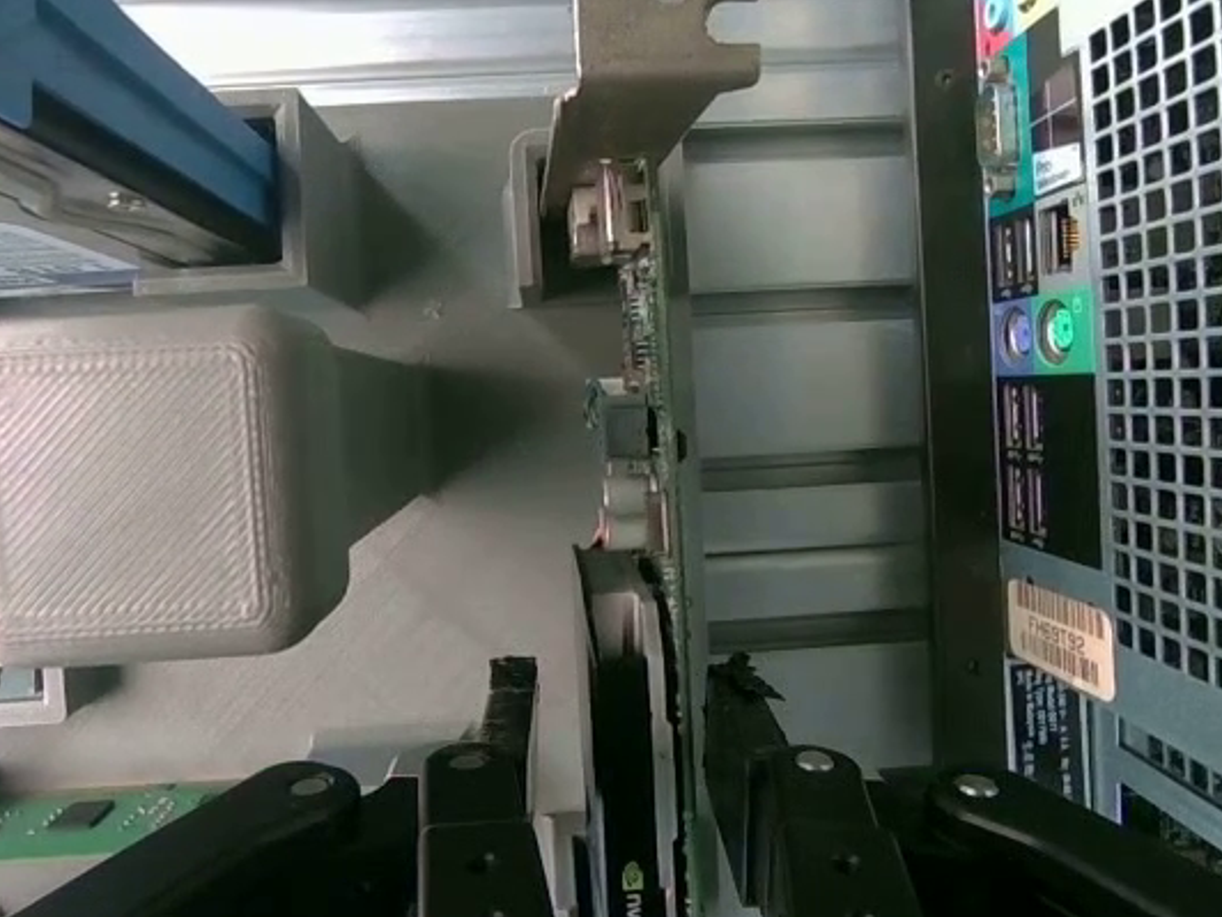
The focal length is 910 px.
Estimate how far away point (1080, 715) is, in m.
0.20
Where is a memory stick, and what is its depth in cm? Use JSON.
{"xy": [33, 819], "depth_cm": 19.6}
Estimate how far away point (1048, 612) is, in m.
0.19
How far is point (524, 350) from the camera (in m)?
0.21
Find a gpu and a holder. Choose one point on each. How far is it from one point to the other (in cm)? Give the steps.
Gpu: pixel (655, 378), depth ≈ 13.7 cm
Holder: pixel (127, 472), depth ≈ 7.0 cm
Difference across the image ≈ 4.7 cm
Depth difference = 13.7 − 7.0 = 6.7 cm
Distance = √(difference across the image² + depth difference²) = √(4.7² + 6.7²) = 8.2 cm
